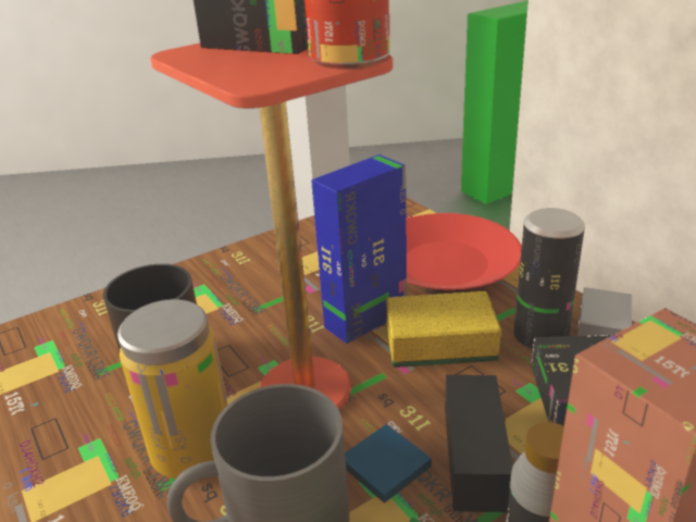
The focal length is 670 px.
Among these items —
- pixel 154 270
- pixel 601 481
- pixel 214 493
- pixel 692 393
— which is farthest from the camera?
pixel 154 270

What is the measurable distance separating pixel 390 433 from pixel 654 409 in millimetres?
290

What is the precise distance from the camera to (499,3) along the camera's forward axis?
8.761 ft

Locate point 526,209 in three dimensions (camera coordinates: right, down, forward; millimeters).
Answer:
(306, -88, 1153)

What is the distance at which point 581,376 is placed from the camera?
0.335m

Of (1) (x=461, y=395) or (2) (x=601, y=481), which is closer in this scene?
(2) (x=601, y=481)

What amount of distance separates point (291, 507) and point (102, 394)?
28.6 cm

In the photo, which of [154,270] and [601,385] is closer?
[601,385]

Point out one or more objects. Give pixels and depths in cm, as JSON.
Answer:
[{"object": "plate", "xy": [458, 251], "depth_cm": 81.6}, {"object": "box", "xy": [360, 244], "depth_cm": 63.7}, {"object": "jar", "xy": [173, 382], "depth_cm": 48.6}, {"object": "bottle", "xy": [535, 474], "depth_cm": 41.5}]

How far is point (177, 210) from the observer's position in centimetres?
248.7

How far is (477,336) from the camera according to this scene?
2.066 feet

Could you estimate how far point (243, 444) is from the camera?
49.8 centimetres

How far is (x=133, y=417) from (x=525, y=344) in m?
0.374

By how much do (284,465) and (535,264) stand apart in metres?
0.280

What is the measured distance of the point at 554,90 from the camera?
1020 mm

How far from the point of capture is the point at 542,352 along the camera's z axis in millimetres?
597

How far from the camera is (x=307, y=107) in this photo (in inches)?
73.30

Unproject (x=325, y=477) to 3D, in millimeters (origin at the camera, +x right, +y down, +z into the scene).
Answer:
(-14, 140, 436)
